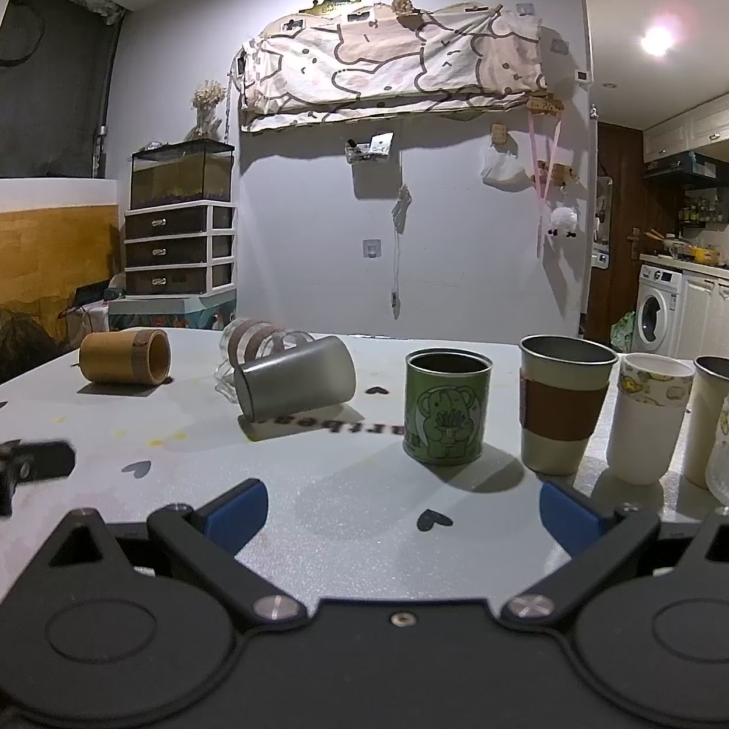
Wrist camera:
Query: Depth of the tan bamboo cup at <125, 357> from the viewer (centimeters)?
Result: 45.9cm
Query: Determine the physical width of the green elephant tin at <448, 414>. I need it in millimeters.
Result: 68mm
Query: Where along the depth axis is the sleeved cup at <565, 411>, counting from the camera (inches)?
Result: 12.3in
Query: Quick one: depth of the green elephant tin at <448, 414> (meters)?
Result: 0.341m
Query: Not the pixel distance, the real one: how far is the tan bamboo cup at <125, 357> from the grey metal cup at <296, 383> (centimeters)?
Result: 25.0cm
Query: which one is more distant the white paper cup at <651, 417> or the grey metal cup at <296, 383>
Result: the grey metal cup
